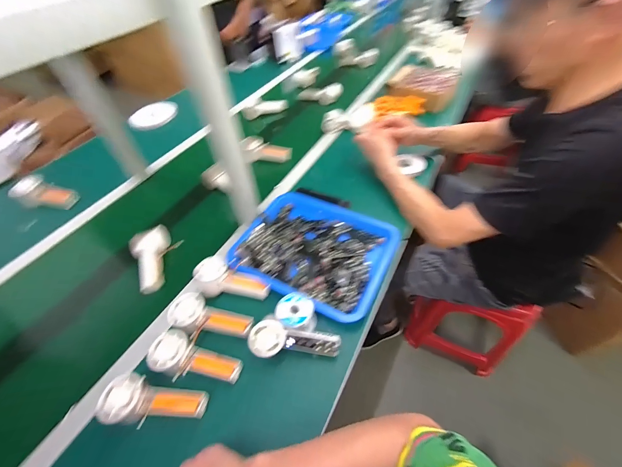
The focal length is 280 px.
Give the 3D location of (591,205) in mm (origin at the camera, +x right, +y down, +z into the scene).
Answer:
(577, -57, 568)

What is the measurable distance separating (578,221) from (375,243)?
0.43 metres

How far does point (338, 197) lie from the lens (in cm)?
76.0

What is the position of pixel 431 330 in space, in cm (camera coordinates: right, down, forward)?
(49.8, 39.9, 114.3)

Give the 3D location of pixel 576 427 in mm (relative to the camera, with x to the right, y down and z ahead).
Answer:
(1004, 734, 1046)

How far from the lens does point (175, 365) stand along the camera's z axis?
0.47 metres

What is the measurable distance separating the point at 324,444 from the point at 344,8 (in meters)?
2.90

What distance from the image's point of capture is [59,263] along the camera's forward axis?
0.76m

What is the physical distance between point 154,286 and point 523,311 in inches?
42.14

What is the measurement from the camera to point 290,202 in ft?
2.44

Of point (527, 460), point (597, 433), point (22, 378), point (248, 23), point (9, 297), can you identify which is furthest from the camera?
point (248, 23)

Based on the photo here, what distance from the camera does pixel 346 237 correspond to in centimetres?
65.9

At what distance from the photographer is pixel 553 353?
1.14 m

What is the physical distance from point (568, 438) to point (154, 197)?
177.9cm

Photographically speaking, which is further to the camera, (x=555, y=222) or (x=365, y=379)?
(x=365, y=379)

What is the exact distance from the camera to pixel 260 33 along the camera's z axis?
1.60 meters

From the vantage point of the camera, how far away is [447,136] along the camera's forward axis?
2.800ft

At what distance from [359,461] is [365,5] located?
2.75m

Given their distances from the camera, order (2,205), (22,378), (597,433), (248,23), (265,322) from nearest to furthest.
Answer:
(265,322) → (22,378) → (2,205) → (597,433) → (248,23)

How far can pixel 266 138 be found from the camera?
1.02 m

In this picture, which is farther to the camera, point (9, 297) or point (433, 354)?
point (433, 354)

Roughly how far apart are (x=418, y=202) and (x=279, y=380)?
492mm
